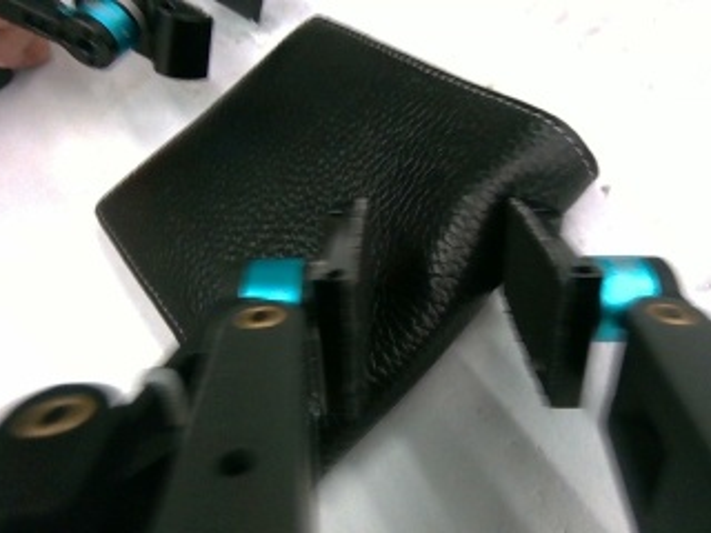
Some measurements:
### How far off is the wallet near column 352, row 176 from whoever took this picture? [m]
Roughly 0.116 metres from the viewpoint.

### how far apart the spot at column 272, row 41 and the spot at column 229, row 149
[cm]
About 7.1 centimetres, straight-line.

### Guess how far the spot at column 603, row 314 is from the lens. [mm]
Roughly 67 millimetres from the viewpoint.

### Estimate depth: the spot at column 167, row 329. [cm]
Roughly 13.9 centimetres.

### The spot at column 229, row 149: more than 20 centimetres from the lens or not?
no

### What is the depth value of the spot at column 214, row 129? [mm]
Roughly 144 millimetres.

